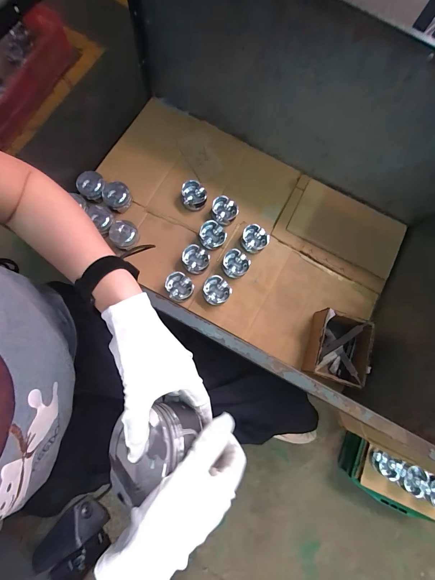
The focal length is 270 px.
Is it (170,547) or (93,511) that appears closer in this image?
(170,547)

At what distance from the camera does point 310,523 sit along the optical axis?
0.95m

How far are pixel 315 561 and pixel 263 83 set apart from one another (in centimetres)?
153.3

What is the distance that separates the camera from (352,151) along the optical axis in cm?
80.0

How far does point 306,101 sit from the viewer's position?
0.76 metres

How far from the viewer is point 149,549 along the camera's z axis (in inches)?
7.99

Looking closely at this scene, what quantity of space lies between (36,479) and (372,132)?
0.96m

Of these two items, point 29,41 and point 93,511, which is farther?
point 29,41

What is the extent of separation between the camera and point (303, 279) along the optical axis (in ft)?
2.94

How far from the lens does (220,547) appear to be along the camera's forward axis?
885mm

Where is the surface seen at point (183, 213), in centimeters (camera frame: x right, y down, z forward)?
(-11.4, -25.6, 91.3)

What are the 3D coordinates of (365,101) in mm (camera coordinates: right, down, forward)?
(360, -459, 662)

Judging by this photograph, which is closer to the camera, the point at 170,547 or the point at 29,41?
the point at 170,547

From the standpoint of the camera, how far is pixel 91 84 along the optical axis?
109.1 cm

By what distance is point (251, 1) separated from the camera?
0.64m

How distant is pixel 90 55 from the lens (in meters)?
1.13

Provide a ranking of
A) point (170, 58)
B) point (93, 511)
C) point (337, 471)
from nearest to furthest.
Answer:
point (93, 511)
point (170, 58)
point (337, 471)

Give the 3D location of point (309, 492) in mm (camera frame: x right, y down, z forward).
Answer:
(328, 721, 971)

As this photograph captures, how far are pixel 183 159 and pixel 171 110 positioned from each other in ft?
0.64

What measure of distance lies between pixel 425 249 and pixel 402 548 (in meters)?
1.02

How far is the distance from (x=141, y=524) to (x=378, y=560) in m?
1.18

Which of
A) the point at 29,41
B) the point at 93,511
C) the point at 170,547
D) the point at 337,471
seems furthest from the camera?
the point at 29,41

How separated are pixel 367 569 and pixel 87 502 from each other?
45.97 inches
